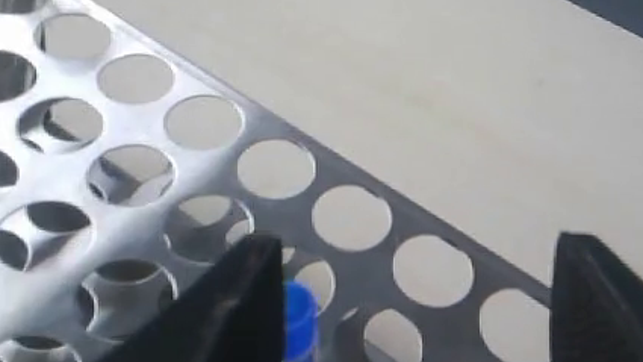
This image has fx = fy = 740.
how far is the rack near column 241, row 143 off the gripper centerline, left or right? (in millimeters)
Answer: It's 50 mm to the left.
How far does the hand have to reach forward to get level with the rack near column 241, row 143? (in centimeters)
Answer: 9.2 cm forward.
